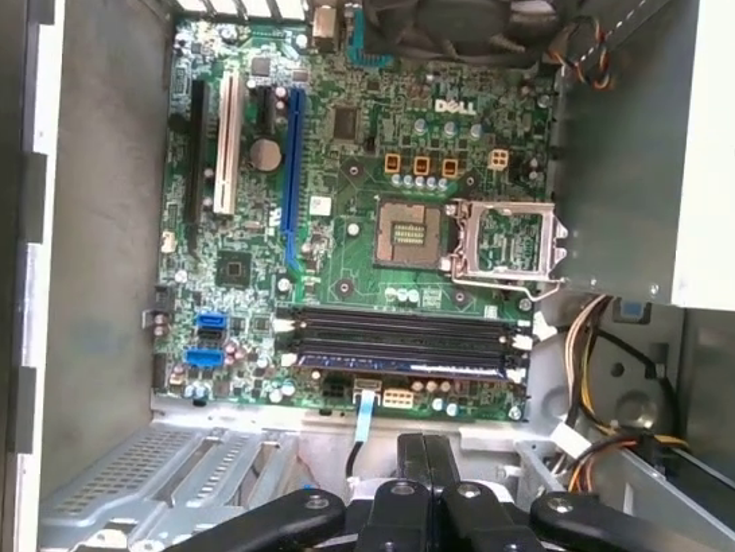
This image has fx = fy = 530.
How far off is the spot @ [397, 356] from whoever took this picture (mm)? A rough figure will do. 340
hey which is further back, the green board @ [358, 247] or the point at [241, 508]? green board @ [358, 247]
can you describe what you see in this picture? an open metal computer case is seen from above, with a green dell motherboard inside. the cpu socket's metal frame is swung open, and there are long dark memory slots below it. a black gripper reaches in from the bottom edge, and bundles of coloured wires sit on the right.
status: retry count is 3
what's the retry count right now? the retry count is 3.
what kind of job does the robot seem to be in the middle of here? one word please assembly
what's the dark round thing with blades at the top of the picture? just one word fan
